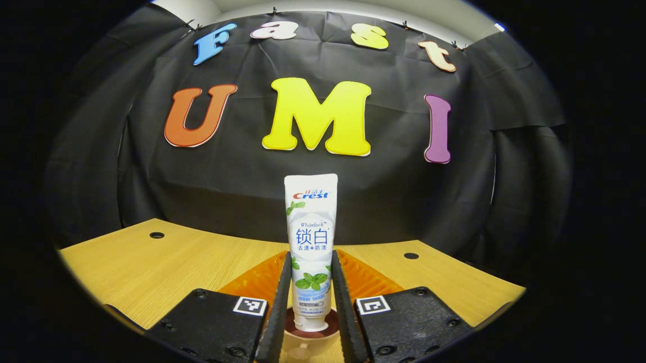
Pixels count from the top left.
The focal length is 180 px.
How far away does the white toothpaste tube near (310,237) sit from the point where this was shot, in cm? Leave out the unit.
11.4
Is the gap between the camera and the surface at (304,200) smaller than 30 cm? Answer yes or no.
yes
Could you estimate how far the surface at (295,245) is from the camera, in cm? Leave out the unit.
11.4
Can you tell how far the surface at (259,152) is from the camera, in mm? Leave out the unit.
510
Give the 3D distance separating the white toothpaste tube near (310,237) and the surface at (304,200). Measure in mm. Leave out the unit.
29
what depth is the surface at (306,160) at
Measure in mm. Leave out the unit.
531
